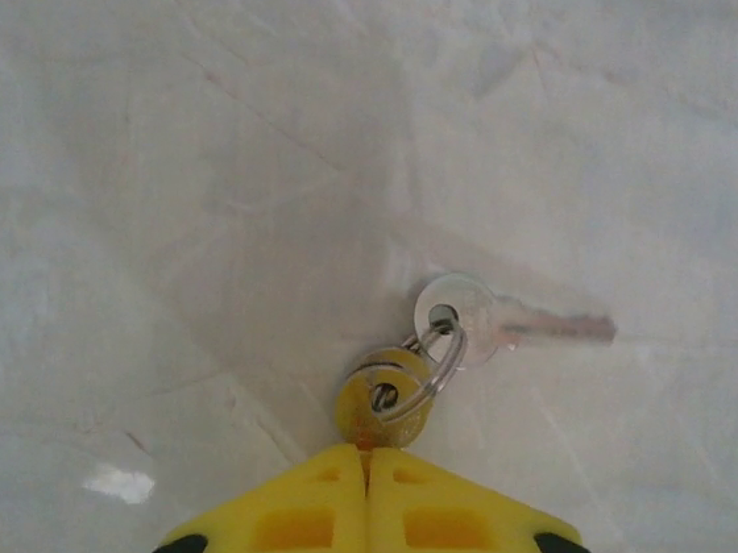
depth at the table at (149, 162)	8.2cm
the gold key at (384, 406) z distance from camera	9.1cm
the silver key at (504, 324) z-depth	9.5cm
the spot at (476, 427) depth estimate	9.7cm
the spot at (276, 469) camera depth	9.4cm
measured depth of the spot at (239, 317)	8.8cm
